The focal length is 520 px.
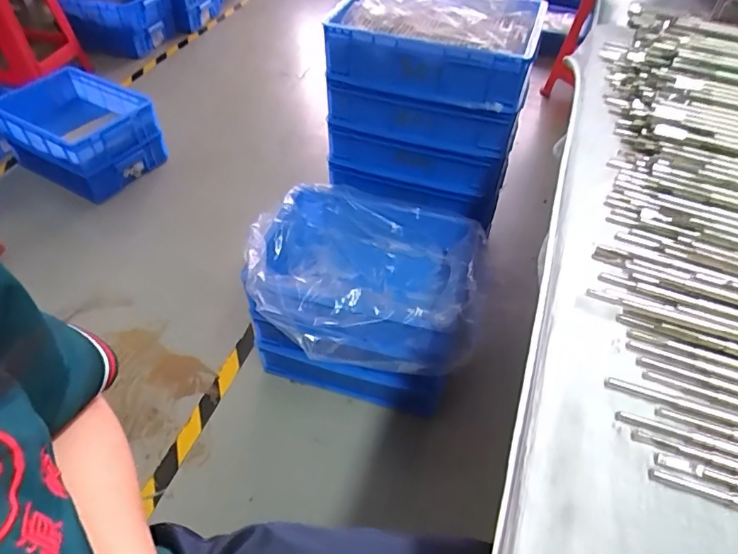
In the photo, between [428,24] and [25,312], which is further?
[428,24]

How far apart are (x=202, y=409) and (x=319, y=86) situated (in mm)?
1395

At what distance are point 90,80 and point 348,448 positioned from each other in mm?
1405

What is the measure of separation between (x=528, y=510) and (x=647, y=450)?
0.261 ft

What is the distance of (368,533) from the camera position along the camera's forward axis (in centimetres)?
44.1

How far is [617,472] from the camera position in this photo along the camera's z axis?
277 mm

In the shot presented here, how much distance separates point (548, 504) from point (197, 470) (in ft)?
2.97

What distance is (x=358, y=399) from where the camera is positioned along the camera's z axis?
1.14 m

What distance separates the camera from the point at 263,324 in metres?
1.03

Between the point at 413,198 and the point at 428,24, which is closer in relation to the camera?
the point at 428,24

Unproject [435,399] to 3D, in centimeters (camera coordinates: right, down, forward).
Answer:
(13.5, 24.7, 104.0)

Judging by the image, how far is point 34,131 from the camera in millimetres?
1440

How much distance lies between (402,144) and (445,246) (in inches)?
9.29

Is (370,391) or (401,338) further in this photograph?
(370,391)

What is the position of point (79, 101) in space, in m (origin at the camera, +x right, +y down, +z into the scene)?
(-0.937, -0.568, 1.673)

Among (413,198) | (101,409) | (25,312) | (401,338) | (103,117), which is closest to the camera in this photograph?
(25,312)

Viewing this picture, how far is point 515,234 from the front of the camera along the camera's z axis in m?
1.63

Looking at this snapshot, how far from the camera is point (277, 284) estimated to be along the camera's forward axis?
3.077 feet

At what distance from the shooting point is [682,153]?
402 millimetres

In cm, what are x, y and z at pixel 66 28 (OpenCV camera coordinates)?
(-112.9, -92.5, 192.7)

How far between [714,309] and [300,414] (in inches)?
34.92

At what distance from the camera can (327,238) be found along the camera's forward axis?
118.1 centimetres

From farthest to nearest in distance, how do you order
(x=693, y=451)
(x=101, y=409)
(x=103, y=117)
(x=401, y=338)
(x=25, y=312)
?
(x=103, y=117) → (x=401, y=338) → (x=101, y=409) → (x=693, y=451) → (x=25, y=312)
